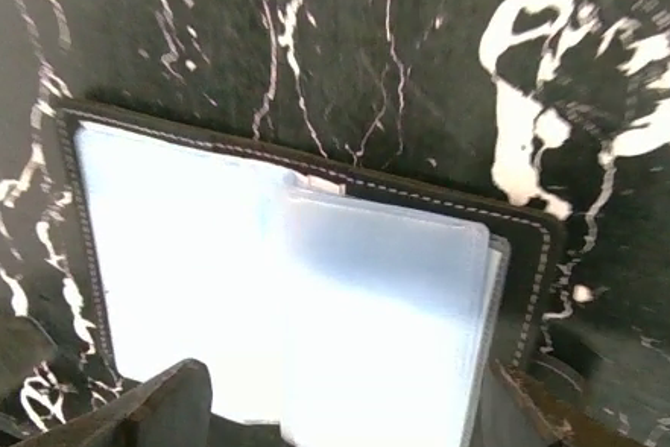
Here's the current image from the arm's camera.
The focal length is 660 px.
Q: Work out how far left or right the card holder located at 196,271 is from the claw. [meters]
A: Left 0.048 m
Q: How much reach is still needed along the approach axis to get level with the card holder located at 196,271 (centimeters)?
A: 6.0 cm
